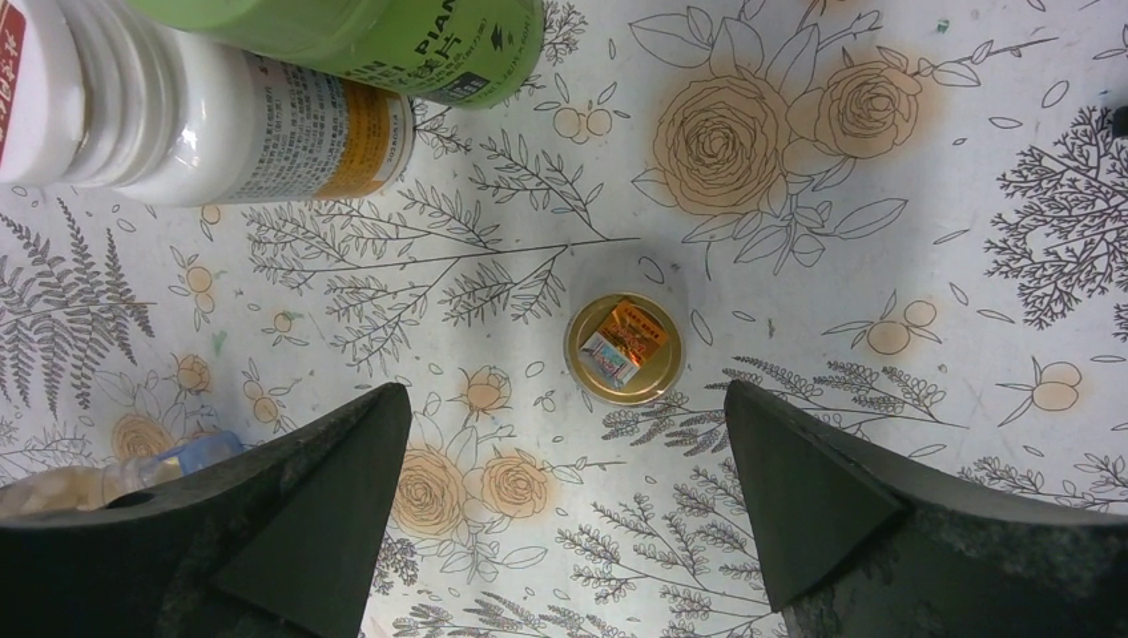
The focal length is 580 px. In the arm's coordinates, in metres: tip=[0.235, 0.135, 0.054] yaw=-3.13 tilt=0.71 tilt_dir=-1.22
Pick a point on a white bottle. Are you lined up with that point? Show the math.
White bottle: at (150, 113)
Going straight down, the gripper lands at: (598, 359)
Error right in the image ≈ -0.071 m
Error up in the image ≈ 0.067 m
Image right, in the arm's axes = (cos(yaw), sin(yaw)) = (cos(-3.13), sin(-3.13)) = (-1.000, -0.012)
Image up, in the arm's axes = (-sin(yaw), cos(yaw)) = (0.012, -1.000)
Move = error right × image right + error up × image up = -0.071 × (-1.000, -0.012) + 0.067 × (0.012, -1.000) = (0.072, -0.066) m
Target = tip + move = (0.235, 0.135) + (0.072, -0.066) = (0.307, 0.069) m
Distance to move = √(0.072² + (-0.066)²) = 0.098 m
Lined up (within 0.02 m)? 0.098 ≥ 0.02, so no
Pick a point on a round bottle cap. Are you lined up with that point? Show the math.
Round bottle cap: at (40, 69)
Going straight down, the gripper lands at: (598, 359)
Error right in the image ≈ -0.074 m
Error up in the image ≈ 0.072 m
Image right, in the arm's axes = (cos(yaw), sin(yaw)) = (cos(-3.13), sin(-3.13)) = (-1.000, -0.012)
Image up, in the arm's axes = (-sin(yaw), cos(yaw)) = (0.012, -1.000)
Move = error right × image right + error up × image up = -0.074 × (-1.000, -0.012) + 0.072 × (0.012, -1.000) = (0.075, -0.071) m
Target = tip + move = (0.235, 0.135) + (0.075, -0.071) = (0.310, 0.064) m
Distance to move = √(0.075² + (-0.071)²) = 0.103 m
Lined up (within 0.02 m)? 0.103 ≥ 0.02, so no
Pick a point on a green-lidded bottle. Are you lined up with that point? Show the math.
Green-lidded bottle: at (448, 52)
Going straight down, the gripper lands at: (598, 359)
Error right in the image ≈ -0.027 m
Error up in the image ≈ 0.084 m
Image right, in the arm's axes = (cos(yaw), sin(yaw)) = (cos(-3.13), sin(-3.13)) = (-1.000, -0.012)
Image up, in the arm's axes = (-sin(yaw), cos(yaw)) = (0.012, -1.000)
Move = error right × image right + error up × image up = -0.027 × (-1.000, -0.012) + 0.084 × (0.012, -1.000) = (0.028, -0.084) m
Target = tip + move = (0.235, 0.135) + (0.028, -0.084) = (0.263, 0.051) m
Distance to move = √(0.028² + (-0.084)²) = 0.089 m
Lined up (within 0.02 m)? 0.089 ≥ 0.02, so no
